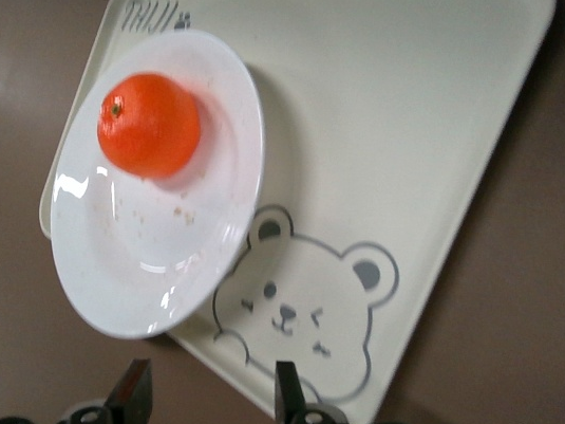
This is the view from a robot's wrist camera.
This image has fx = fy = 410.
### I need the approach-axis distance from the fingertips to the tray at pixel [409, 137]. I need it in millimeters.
69 millimeters

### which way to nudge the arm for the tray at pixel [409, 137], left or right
right

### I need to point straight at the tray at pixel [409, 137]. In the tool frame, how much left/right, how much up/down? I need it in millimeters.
right 103 millimeters, then up 105 millimeters

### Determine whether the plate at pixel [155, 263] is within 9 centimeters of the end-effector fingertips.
nope

